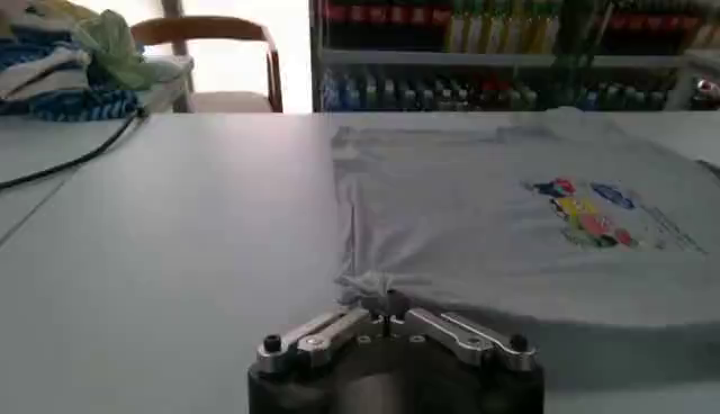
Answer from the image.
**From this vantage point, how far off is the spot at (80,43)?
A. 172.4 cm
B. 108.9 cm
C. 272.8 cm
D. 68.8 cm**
D.

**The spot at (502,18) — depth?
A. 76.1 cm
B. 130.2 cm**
B.

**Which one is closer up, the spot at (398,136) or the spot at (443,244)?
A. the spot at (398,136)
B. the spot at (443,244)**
B.

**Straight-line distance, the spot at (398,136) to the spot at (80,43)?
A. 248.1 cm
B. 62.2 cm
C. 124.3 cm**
B.

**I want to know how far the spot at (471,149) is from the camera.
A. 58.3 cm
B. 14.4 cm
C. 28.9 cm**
A.

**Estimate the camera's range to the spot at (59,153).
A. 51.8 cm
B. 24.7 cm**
A.

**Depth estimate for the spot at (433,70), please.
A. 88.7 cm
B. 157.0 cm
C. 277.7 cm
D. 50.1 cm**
B.

